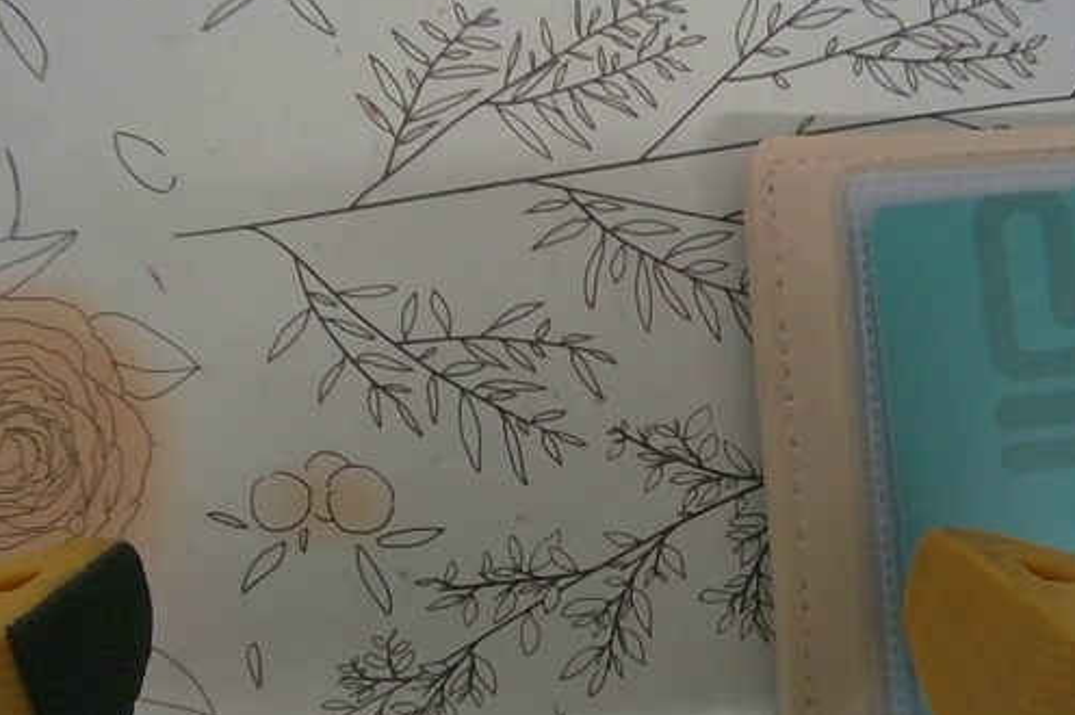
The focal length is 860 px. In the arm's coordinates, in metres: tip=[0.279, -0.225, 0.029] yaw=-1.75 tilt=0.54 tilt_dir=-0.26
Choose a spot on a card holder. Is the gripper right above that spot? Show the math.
Card holder: pixel (898, 423)
Spot straight below the gripper: (517, 534)
Offset right in the picture ≈ 0.050 m
Offset up in the picture ≈ 0.014 m
Picture right, in the arm's axes = (cos(yaw), sin(yaw)) = (cos(-1.75), sin(-1.75)) = (-0.178, -0.984)
Picture up, in the arm's axes = (-sin(yaw), cos(yaw)) = (0.984, -0.178)
Move = offset right × picture right + offset up × picture up = 0.050 × (-0.178, -0.984) + 0.014 × (0.984, -0.178) = (0.005, -0.052) m
New position = tip + move = (0.279, -0.225) + (0.005, -0.052) = (0.284, -0.277) m
Length of the move = √(0.005² + (-0.052)²) = 0.052 m
Lined up (within 0.02 m)? 0.052 ≥ 0.02, so no
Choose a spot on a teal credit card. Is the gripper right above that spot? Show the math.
Teal credit card: pixel (1032, 304)
Spot straight below the gripper: (517, 534)
Offset right in the picture ≈ 0.067 m
Offset up in the picture ≈ 0.029 m
Picture right, in the arm's axes = (cos(yaw), sin(yaw)) = (cos(-1.75), sin(-1.75)) = (-0.178, -0.984)
Picture up, in the arm's axes = (-sin(yaw), cos(yaw)) = (0.984, -0.178)
Move = offset right × picture right + offset up × picture up = 0.067 × (-0.178, -0.984) + 0.029 × (0.984, -0.178) = (0.017, -0.071) m
New position = tip + move = (0.279, -0.225) + (0.017, -0.071) = (0.296, -0.296) m
Length of the move = √(0.017² + (-0.071)²) = 0.073 m
Lined up (within 0.02 m)? 0.073 ≥ 0.02, so no
